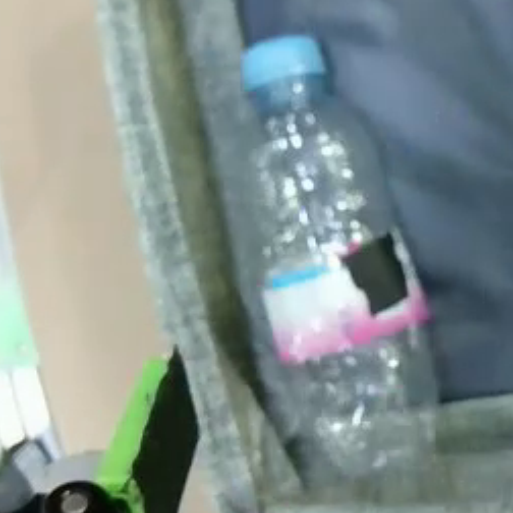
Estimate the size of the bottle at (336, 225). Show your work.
Real span ≈ 16.7 cm
Opposite edges: (320, 52), (360, 477)
Span in pixels = √((360 - 320)² + (477 - 52)²) = 427 px
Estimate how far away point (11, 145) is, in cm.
36.4
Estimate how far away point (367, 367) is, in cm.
26.8
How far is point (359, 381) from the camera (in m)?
0.270
